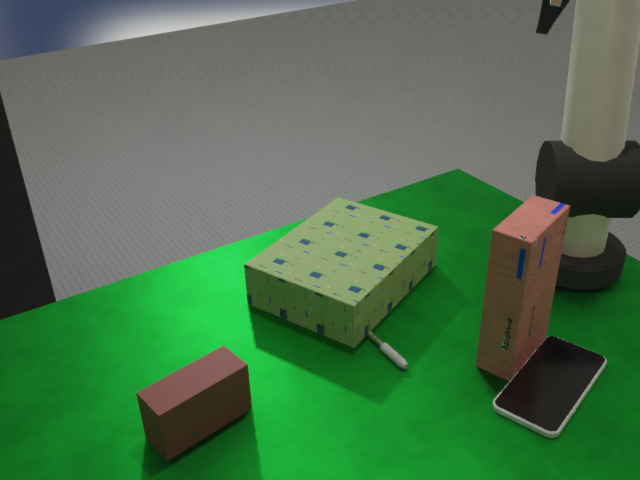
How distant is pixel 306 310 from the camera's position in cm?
82.8

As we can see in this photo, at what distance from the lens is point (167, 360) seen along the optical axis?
2.620 feet

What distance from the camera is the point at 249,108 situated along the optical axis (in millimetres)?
3653

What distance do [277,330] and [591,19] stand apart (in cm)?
51.4

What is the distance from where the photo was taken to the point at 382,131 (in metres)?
3.343

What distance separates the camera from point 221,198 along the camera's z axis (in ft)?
9.119

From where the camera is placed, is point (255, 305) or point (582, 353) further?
point (255, 305)

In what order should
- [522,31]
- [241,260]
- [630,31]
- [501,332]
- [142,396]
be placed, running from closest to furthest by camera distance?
[142,396] < [501,332] < [630,31] < [241,260] < [522,31]

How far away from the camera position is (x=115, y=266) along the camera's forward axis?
93.12 inches

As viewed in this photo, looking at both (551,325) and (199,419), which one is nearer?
(199,419)

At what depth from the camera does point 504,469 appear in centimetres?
65.5

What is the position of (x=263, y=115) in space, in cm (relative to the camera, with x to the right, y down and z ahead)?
(-29.0, -63.9, 356.1)

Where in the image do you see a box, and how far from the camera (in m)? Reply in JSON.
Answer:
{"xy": [342, 269], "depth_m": 0.842}

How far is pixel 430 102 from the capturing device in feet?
12.049

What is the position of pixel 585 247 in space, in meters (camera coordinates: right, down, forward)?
(0.342, 0.010, 0.893)

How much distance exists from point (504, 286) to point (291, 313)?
266 millimetres

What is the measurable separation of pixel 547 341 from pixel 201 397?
0.400 metres

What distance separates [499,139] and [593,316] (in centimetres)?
249.4
